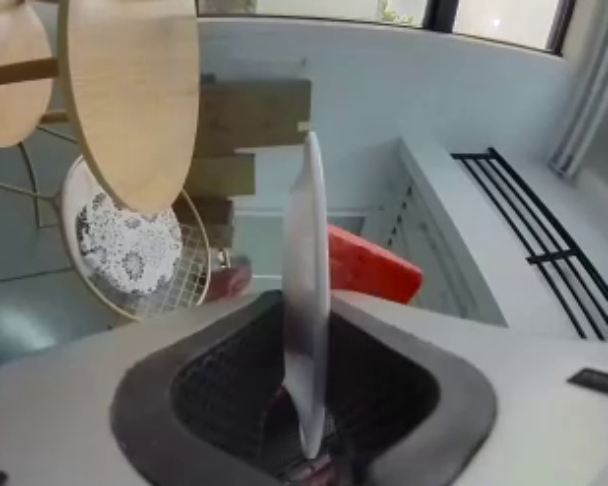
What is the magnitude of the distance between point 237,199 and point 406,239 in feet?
6.620

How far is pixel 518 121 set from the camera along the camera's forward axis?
2.773 metres

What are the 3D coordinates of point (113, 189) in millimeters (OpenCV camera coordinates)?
(-242, -55, 337)

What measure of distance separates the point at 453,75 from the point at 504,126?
100.7cm

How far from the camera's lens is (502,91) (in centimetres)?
250.2

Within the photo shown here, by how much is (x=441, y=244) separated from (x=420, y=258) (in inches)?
19.24

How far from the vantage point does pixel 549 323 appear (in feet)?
5.473

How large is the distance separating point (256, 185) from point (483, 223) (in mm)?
2313

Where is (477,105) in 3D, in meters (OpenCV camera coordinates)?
(1.840, -1.326, 2.607)

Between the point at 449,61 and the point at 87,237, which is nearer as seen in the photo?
the point at 87,237

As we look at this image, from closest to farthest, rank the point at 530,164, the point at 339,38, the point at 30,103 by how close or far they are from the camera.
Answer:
the point at 30,103, the point at 339,38, the point at 530,164

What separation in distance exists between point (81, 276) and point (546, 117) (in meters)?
4.260

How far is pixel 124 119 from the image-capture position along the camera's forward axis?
1.118 feet

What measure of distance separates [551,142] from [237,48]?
3.935 meters

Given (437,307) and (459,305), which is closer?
(459,305)

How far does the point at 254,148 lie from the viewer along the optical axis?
8.798 feet

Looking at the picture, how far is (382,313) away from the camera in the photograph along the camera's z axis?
0.317 ft

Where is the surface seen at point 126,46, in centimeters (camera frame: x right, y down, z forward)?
(-24.5, -25.0, 30.3)

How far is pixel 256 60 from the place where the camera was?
7.152ft

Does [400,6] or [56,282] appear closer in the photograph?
[56,282]

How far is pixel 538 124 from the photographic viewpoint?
2825 mm

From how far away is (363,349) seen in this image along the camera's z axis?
3.52 inches

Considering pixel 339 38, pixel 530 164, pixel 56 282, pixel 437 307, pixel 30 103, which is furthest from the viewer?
pixel 530 164
